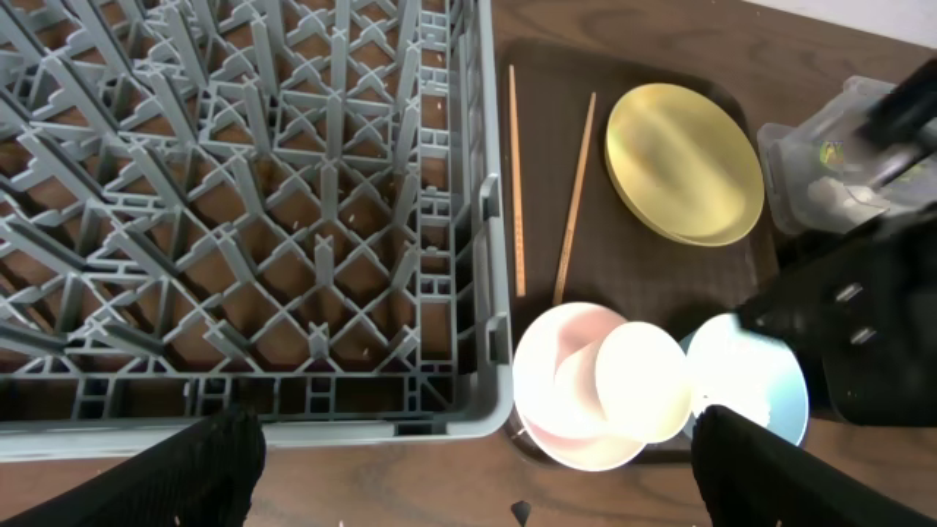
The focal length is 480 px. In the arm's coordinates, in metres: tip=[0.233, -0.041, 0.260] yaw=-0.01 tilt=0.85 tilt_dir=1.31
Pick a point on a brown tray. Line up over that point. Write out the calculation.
Brown tray: at (668, 283)
Where the gripper would land: (378, 438)
Offset right in the picture ~ 0.269 m
Offset up in the picture ~ 0.141 m
Picture right, in the arm's axes = (cos(yaw), sin(yaw)) = (cos(-0.01), sin(-0.01)) = (1.000, -0.010)
Picture up, in the arm's axes = (-sin(yaw), cos(yaw)) = (0.010, 1.000)
Move = offset right * picture right + offset up * picture up = 0.269 * (1.000, -0.010) + 0.141 * (0.010, 1.000) = (0.270, 0.138) m
Target = tip + move = (0.233, -0.041) + (0.270, 0.138) = (0.503, 0.097) m
Distance to move = sqrt(0.270**2 + 0.138**2) = 0.303 m
Lined up before moving (within 0.02 m)? 0.303 >= 0.02, so no
